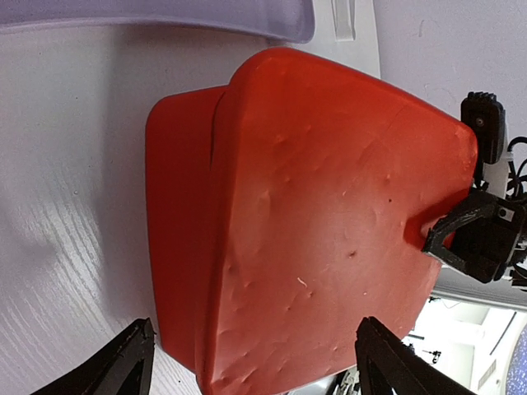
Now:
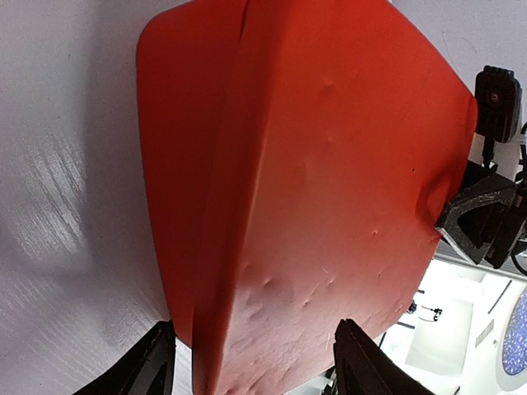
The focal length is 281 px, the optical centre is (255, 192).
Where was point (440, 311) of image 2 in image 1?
[438, 353]
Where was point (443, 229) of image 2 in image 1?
moved
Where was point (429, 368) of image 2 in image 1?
out of view
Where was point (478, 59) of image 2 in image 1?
[457, 106]
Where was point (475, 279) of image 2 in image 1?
[476, 321]
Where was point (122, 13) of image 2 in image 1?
[186, 83]
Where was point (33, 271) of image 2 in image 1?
[118, 237]
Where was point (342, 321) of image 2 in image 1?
on the gripper
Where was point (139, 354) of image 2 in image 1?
on the gripper
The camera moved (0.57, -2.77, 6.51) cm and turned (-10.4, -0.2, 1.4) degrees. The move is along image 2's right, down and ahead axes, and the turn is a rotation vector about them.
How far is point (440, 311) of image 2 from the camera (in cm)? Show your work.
Same point in image 1: (438, 353)
Lens distortion: too large to triangulate
Depth by eye ≈ 192.4 cm
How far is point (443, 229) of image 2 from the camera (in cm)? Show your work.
Same point in image 1: it moved, so can't triangulate
Depth by eye ≈ 13.6 cm
